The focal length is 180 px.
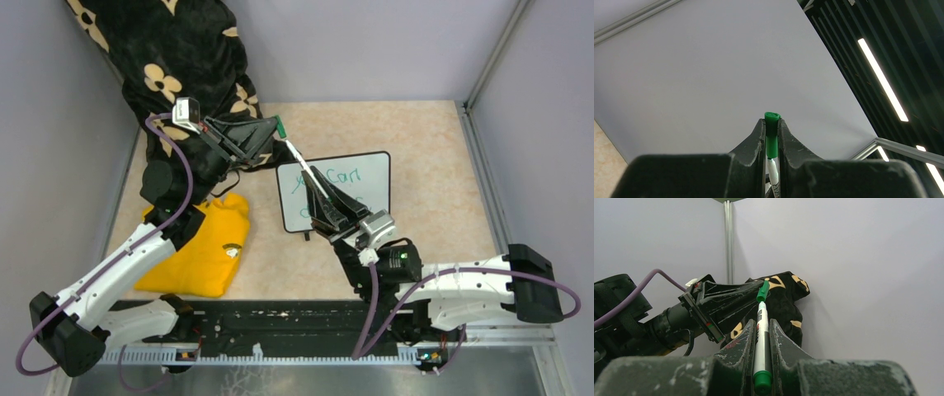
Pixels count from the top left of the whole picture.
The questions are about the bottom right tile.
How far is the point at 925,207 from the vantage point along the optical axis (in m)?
0.550

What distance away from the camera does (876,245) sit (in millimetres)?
624

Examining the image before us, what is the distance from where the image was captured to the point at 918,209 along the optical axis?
0.559m

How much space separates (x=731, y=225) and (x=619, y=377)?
3.348 ft

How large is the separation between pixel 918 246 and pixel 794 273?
1.437 ft

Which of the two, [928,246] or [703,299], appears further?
[928,246]

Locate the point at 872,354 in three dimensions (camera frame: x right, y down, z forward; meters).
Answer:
(0.379, 0.207, 0.651)

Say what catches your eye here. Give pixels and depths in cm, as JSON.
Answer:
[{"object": "marker", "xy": [761, 334], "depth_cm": 12.4}, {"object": "cap", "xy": [762, 290], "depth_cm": 22.5}]

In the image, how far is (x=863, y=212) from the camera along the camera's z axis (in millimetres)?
638

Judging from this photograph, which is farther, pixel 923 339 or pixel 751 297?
pixel 923 339

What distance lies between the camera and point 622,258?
56.6cm

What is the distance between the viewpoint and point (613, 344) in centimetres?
23.6

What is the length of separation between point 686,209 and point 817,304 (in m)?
0.686

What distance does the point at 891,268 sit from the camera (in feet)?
1.984

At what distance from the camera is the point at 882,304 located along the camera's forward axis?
0.626 metres

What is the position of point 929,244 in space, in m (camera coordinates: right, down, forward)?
(0.499, -0.168, 0.549)

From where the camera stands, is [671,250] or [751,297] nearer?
[751,297]

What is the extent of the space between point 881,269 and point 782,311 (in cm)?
38.2
